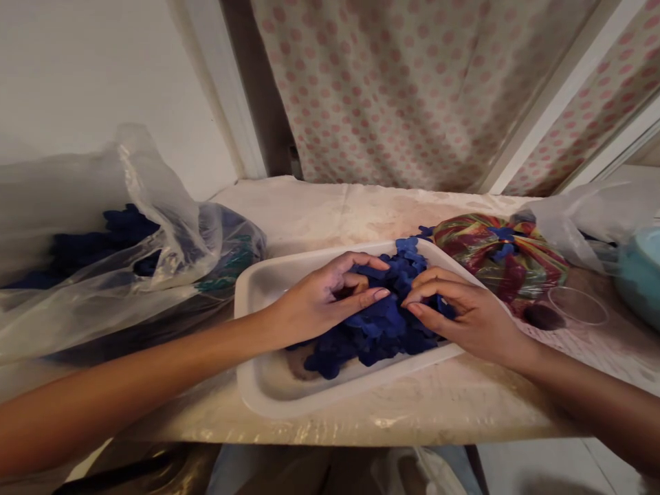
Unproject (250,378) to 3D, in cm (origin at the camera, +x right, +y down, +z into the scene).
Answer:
(-6.3, 14.2, 18.6)

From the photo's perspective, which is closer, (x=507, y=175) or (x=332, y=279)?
(x=332, y=279)

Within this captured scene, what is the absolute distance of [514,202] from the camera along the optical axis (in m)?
0.595

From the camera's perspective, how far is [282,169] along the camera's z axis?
2.738ft

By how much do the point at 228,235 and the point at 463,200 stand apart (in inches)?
25.35

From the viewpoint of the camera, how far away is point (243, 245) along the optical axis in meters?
0.306

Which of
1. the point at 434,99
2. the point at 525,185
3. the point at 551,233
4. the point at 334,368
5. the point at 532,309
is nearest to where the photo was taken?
the point at 334,368

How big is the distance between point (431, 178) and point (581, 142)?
472 mm

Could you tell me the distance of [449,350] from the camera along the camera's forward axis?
192 mm

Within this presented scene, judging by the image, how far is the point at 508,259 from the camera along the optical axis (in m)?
0.280

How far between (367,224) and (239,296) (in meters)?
0.333

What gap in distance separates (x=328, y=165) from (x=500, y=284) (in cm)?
72.2

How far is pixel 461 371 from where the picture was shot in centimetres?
22.8

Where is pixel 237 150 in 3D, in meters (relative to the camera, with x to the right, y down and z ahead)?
(-0.262, -0.371, 0.671)

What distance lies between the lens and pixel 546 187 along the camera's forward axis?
736 millimetres

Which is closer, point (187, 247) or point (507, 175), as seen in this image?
point (187, 247)

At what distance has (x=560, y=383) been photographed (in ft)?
0.477

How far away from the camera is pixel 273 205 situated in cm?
56.4

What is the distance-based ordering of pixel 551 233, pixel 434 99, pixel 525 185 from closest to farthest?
1. pixel 551 233
2. pixel 434 99
3. pixel 525 185

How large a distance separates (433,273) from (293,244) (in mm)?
299

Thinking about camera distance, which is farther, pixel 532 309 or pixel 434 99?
pixel 434 99

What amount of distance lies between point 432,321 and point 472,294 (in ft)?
0.142

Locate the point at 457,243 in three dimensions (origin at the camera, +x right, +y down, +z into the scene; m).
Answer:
(0.201, -0.007, 0.313)
